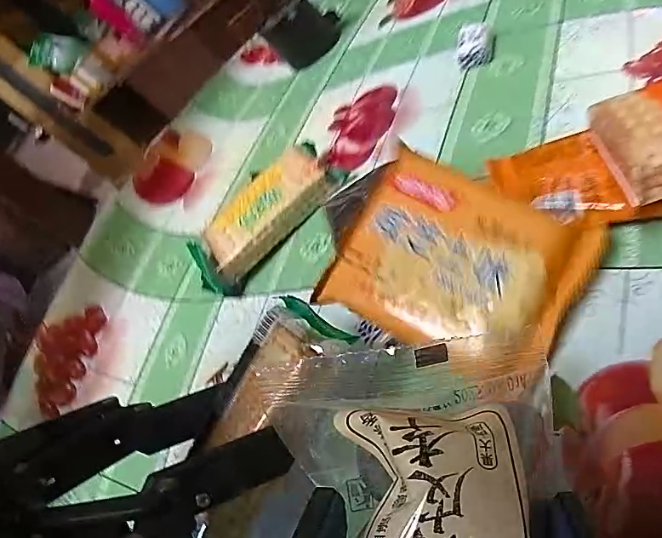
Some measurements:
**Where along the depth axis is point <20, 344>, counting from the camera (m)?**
The camera is 3.146 metres from point <20, 344>.

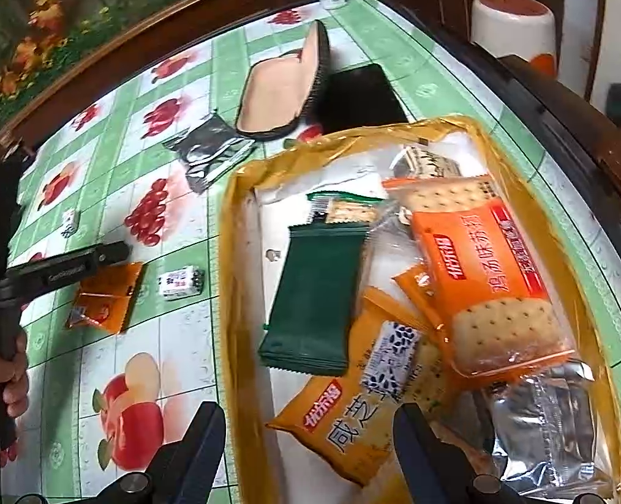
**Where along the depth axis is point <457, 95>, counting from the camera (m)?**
The camera is 0.307 metres from point <457, 95>.

